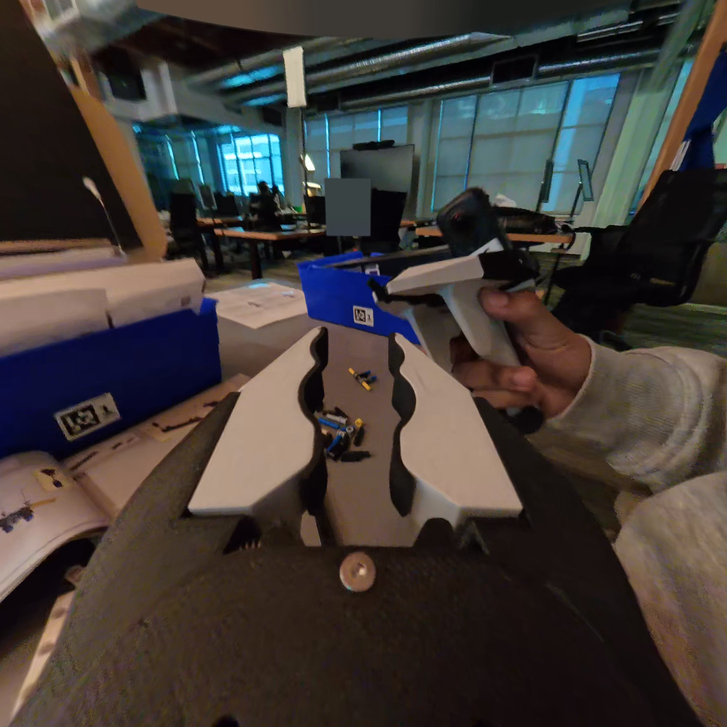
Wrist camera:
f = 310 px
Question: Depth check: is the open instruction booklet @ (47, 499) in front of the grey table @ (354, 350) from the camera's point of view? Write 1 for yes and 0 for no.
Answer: 1

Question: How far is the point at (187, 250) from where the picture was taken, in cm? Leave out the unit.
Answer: 391.1

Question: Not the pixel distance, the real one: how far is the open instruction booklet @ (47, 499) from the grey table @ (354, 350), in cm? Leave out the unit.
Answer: 35.1

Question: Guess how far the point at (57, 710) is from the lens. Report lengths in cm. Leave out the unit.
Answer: 4.0

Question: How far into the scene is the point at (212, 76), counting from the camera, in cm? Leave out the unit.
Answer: 492.6

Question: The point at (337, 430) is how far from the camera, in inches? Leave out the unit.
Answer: 11.9

